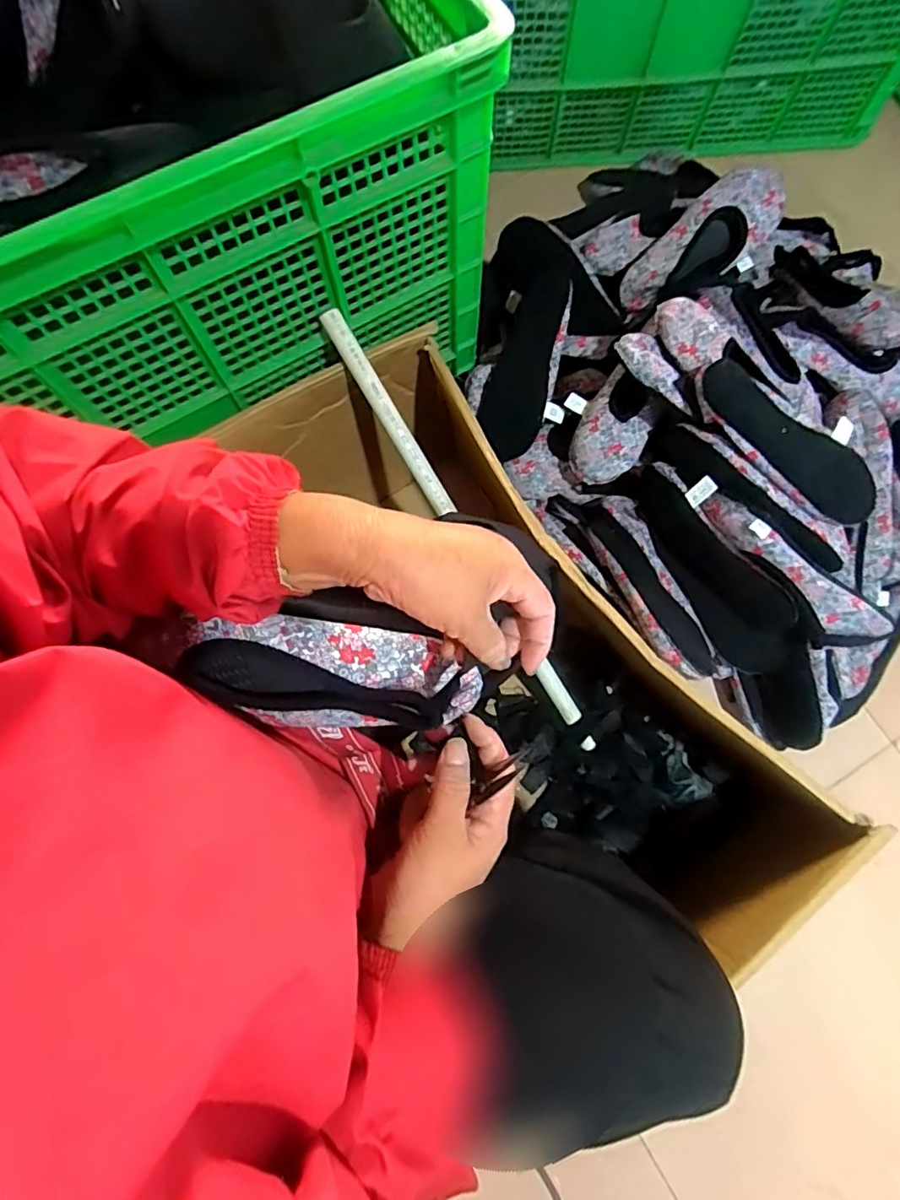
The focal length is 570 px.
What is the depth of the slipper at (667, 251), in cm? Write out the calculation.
Opposite edges: (623, 308), (779, 179)
Real size across the view ~ 28.1 cm
Size in pixels = sqrt((779 - 623)**2 + (308 - 179)**2) = 202 px
Distance = focal length * real size / size in pixels = 570 * 28.1 / 202 = 79.3 cm
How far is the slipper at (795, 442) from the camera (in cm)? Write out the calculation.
Opposite edges: (713, 364), (870, 514)
Real size across the view ~ 25.4 cm
Size in pixels = sqrt((870 - 713)**2 + (514 - 364)**2) = 217 px
Distance = focal length * real size / size in pixels = 570 * 25.4 / 217 = 66.7 cm
